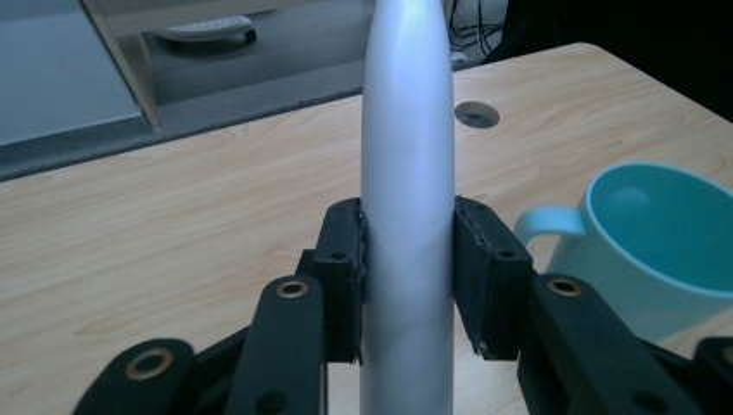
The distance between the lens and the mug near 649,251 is two hundred forty-six millimetres.
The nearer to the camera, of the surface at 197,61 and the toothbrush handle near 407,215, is the toothbrush handle near 407,215.
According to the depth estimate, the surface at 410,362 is ninety-one millimetres from the camera.
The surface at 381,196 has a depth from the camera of ninety-two millimetres.
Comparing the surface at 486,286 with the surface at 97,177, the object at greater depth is the surface at 97,177.
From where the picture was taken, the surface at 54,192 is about three hundred thirty-eight millimetres away.
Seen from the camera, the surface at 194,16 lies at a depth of one thousand one hundred sixty-nine millimetres.
